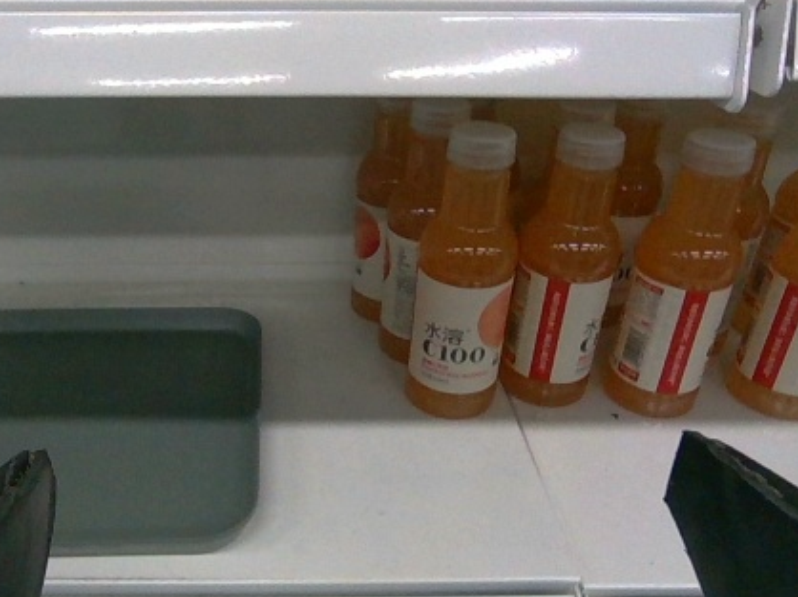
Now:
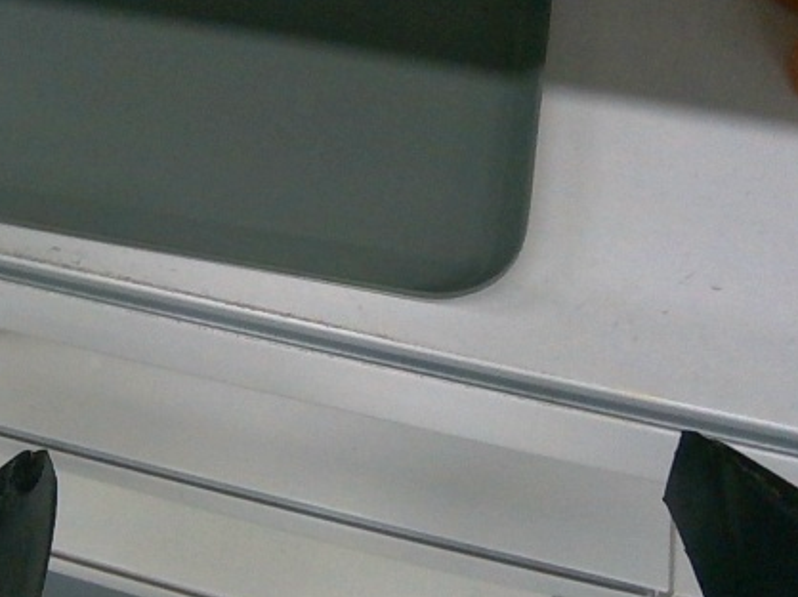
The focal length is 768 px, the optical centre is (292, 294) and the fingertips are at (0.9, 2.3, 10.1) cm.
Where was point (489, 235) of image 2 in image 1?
[240, 505]
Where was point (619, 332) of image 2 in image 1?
[329, 548]
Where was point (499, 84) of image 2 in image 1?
[237, 424]
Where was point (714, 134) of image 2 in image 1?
[370, 432]
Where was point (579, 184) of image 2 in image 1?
[293, 470]
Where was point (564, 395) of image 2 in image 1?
[299, 591]
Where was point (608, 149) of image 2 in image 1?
[310, 451]
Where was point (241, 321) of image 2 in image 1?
[87, 589]
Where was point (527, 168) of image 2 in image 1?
[258, 465]
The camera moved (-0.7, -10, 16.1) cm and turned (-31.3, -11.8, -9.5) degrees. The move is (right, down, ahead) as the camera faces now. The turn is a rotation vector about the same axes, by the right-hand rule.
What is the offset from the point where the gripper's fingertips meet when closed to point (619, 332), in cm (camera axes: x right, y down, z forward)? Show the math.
In image 1: (329, 548)
Lens distortion: small
With the camera's turn undone = (329, 548) rotated by (31.3, 11.8, 9.5) degrees = (484, 135)
Disparity in y = 135 − 332 = -197 px
Pixels from centre = 135 − 294 = -159 px
Depth = (focal length × move down − pixels from centre × move ahead) ÷ disparity = (768 × (-10) − (-159) × 16.1) ÷ (-197) = (-7680 − (-2559.9)) ÷ (-197) = -5120.1 ÷ (-197) = 26.0 cm
Right of the camera = (x − centre x) × depth ÷ focal length = (619 − 292) × 26.0 ÷ 768 = 11.1 cm
Down from the camera = (y − centre y) × depth ÷ focal length = (332 − 294) × 26.0 ÷ 768 = 1.3 cm
From the fingertips = (right, down, depth) − fingertips = (11.1, 1.3, 26.0) − (0.9, 2.3, 10.1) = (10.2, -1.0, 15.9) cm
Between the fingers? no
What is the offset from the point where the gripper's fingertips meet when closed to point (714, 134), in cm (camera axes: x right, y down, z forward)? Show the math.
In image 1: (370, 432)
Lens distortion: small
With the camera's turn undone = (370, 432) rotated by (31.3, 11.8, 9.5) degrees = (558, 22)
Disparity in x = 558 − 714 = -156 px
Pixels from centre = 558 − 292 = 266 px
Depth = (focal length × move right − pixels from centre × move ahead) ÷ disparity = (768 × (-0.7) − 266 × 16.1) ÷ (-156) = (-537.6 − 4282.6) ÷ (-156) = -4820.2 ÷ (-156) = 30.9 cm
Right of the camera = (x − centre x) × depth ÷ focal length = (714 − 292) × 30.9 ÷ 768 = 17.0 cm
Down from the camera = (y − centre y) × depth ÷ focal length = (134 − 294) × 30.9 ÷ 768 = -6.4 cm
From the fingertips = (right, down, depth) − fingertips = (17.0, -6.4, 30.9) − (0.9, 2.3, 10.1) = (16.1, -8.7, 20.8) cm
Between the fingers? no
